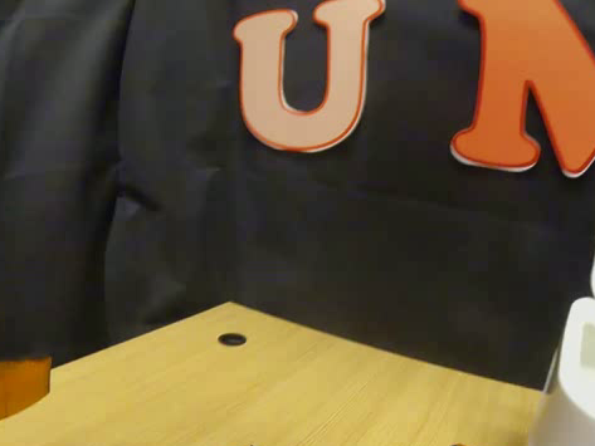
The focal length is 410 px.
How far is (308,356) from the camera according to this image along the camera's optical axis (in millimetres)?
682

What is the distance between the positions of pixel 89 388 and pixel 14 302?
1.162ft

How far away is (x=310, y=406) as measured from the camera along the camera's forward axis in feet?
1.773

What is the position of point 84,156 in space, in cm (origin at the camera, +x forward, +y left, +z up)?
(70.8, 41.9, 16.2)

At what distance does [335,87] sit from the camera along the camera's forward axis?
0.614m

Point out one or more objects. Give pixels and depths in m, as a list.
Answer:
- wooden table (347, 422): 0.503 m

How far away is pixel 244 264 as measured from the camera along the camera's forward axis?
2.777 feet

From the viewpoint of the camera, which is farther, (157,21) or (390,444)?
(157,21)

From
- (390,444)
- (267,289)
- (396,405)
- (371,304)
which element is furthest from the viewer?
(267,289)

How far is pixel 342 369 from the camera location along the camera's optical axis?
0.639 m

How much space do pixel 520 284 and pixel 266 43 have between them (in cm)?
62.9

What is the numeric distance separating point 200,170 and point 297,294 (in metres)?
0.348

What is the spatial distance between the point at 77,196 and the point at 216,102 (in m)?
0.344

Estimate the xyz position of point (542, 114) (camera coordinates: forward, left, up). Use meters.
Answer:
(0.426, -0.300, 0.169)

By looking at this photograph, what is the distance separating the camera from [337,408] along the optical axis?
0.536 meters

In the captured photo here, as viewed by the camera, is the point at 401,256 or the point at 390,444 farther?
the point at 401,256

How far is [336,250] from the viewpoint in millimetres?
692

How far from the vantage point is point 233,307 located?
87.7cm
